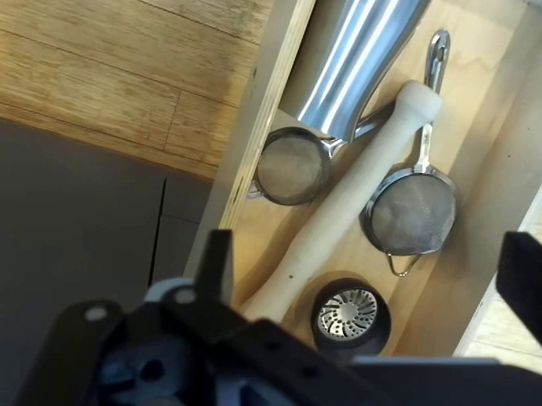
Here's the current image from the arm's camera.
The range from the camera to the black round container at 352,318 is 533 millimetres.
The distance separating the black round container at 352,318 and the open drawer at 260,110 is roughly 259 millimetres.
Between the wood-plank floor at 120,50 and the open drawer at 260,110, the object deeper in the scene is the wood-plank floor.
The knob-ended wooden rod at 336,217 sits 461 millimetres from the camera.
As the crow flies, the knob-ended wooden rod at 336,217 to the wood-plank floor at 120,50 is 786 millimetres.
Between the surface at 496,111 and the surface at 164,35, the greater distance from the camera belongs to the surface at 164,35.
